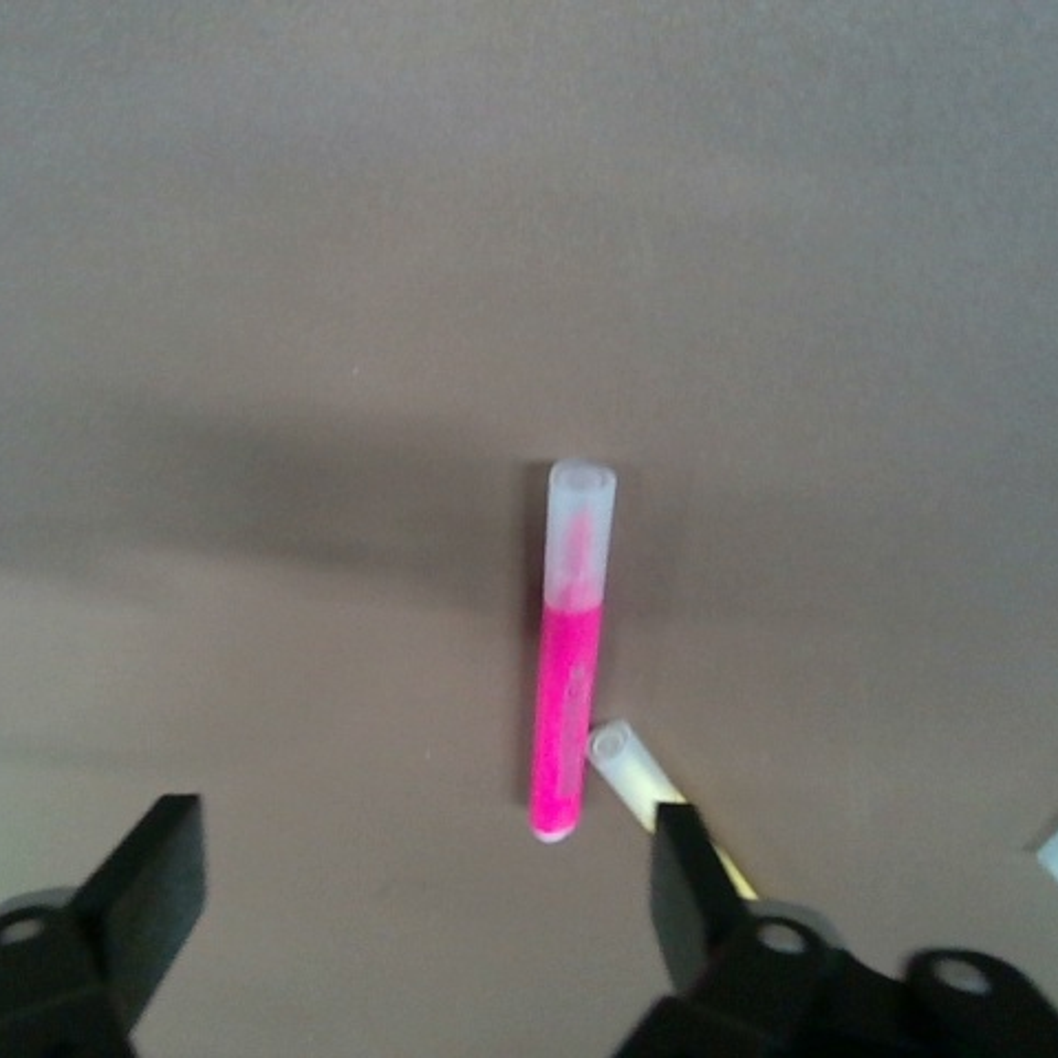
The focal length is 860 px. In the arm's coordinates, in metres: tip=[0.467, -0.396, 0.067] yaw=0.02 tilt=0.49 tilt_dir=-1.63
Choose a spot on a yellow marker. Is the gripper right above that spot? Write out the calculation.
Yellow marker: pixel (633, 774)
Spot straight below the gripper: (451, 609)
Error right in the picture ≈ 0.055 m
Error up in the picture ≈ -0.064 m
Picture right, in the arm's axes = (cos(yaw), sin(yaw)) = (cos(0.02), sin(0.02)) = (1.000, 0.020)
Picture up, in the arm's axes = (-sin(yaw), cos(yaw)) = (-0.020, 1.000)
Move = error right × picture right + error up × picture up = 0.055 × (1.000, 0.020) + (-0.064) × (-0.020, 1.000) = (0.056, -0.063) m
Target = tip + move = (0.467, -0.396) + (0.056, -0.063) = (0.523, -0.459) m
Length of the move = √(0.056² + (-0.063)²) = 0.084 m
Lined up (within 0.02 m)? 0.084 ≥ 0.02, so no
